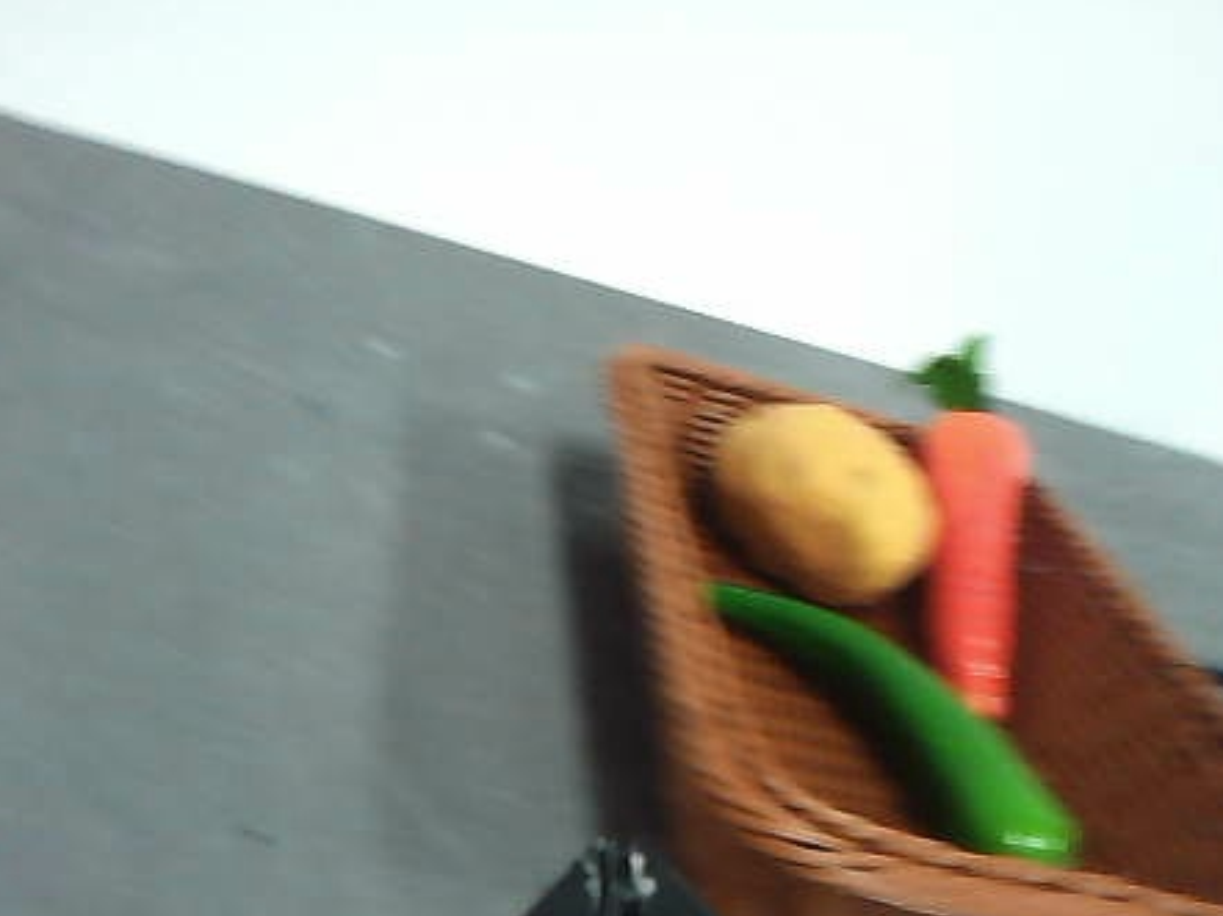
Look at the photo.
Q1. Compared with the left side of the image, does the right side show less or more of the pepper at (900, 712)?
A1. more

Q2. Would turning the camera right swing it away from or toward the red-orange carrot?
A2. toward

Q3. Suppose the picture is drawn on a screen starting at its top row. Which shows up first, the pepper at (900, 712) or the red-orange carrot?
A3. the red-orange carrot

